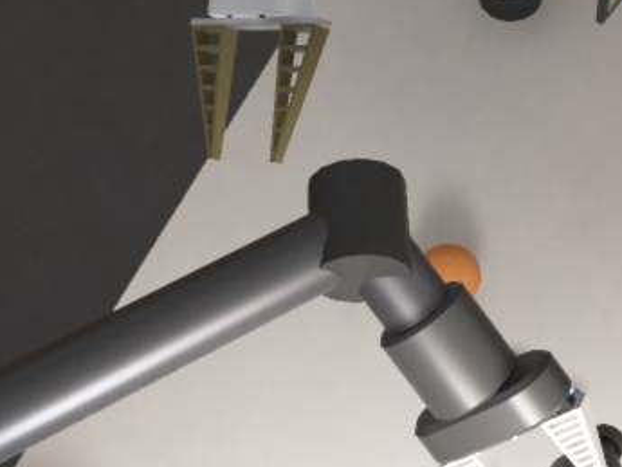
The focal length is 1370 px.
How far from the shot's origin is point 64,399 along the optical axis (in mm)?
859

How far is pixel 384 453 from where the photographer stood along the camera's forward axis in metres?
1.32

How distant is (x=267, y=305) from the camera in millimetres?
894

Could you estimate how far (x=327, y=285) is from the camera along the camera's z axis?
91.1 centimetres

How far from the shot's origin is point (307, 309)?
140.6cm
